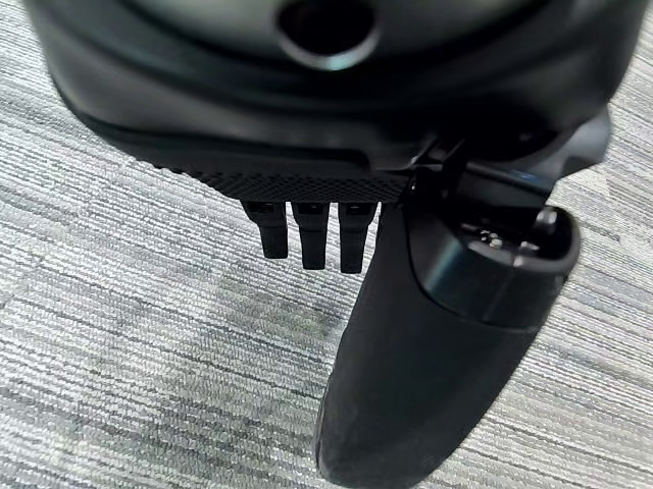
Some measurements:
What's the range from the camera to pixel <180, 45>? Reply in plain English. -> Pixel <180, 45> appears at a camera distance of 4.4 cm.
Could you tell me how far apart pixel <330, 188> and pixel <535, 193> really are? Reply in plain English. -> Taking depth into account, pixel <330, 188> and pixel <535, 193> are 4.5 cm apart.
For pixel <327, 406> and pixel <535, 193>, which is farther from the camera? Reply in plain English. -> For pixel <327, 406> versus pixel <535, 193>, the deeper object is pixel <327, 406>.
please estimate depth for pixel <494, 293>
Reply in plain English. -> The camera is separated from pixel <494, 293> by 6.1 cm.
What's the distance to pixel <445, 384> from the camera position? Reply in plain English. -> In camera coordinates, pixel <445, 384> has a depth of 7.4 cm.
